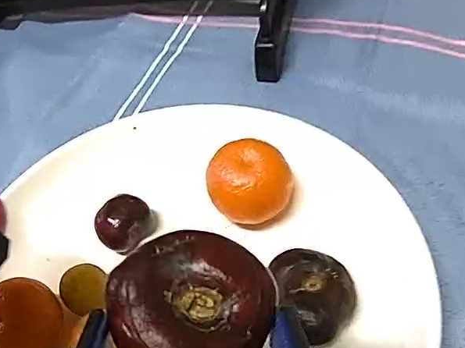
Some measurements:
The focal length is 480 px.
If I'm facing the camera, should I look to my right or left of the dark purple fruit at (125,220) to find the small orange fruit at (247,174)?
Left.
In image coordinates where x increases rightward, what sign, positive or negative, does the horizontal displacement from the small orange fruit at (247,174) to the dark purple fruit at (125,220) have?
Negative.
